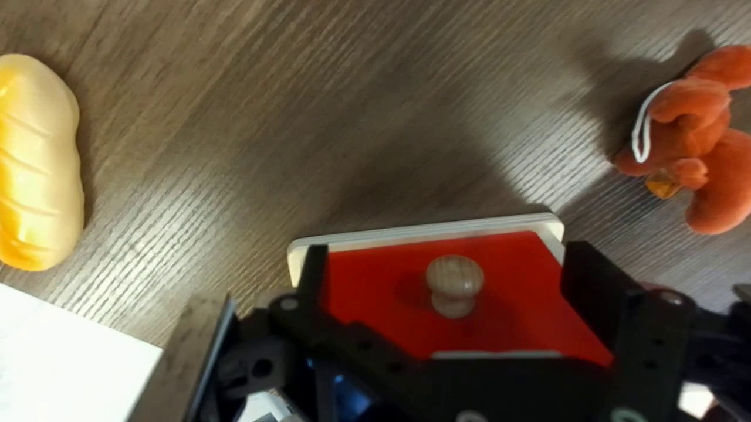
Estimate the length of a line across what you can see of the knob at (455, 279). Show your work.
Actual size ≈ 2.5 cm
Edge pixels: (455, 255), (455, 318)
Size in pixels = 318 - 255 = 63 px
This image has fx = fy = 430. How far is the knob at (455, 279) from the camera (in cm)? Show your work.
Depth = focal length × actual size / size in pixels = 430 × 2.5 / 63 = 17.1 cm
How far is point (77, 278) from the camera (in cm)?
23.1
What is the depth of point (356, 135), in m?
0.197
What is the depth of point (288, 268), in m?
0.240
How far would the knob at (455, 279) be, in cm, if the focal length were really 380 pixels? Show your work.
Depth = focal length × actual size / size in pixels = 380 × 2.5 / 63 = 15.1 cm
